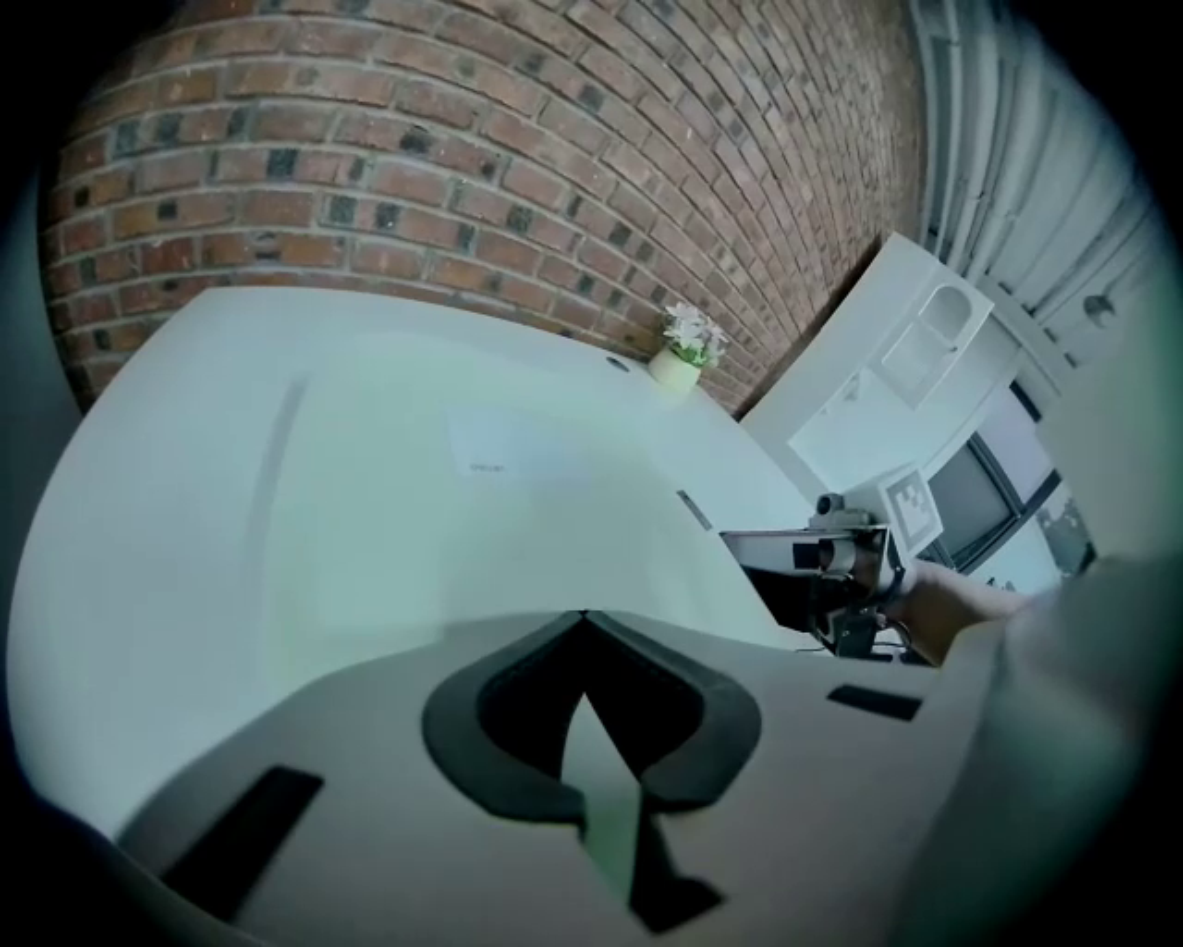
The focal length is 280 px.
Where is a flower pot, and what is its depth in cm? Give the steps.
Location: (679, 376)
Endpoints: (653, 359), (694, 385)
Size in pixels = sqrt((694 - 653)**2 + (385 - 359)**2) = 49 px
Actual size ~ 12.0 cm
Distance = focal length * actual size / size in pixels = 280 * 12.0 / 49 = 68.6 cm
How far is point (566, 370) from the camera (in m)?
0.430
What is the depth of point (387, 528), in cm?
14.4
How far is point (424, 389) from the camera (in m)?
0.240
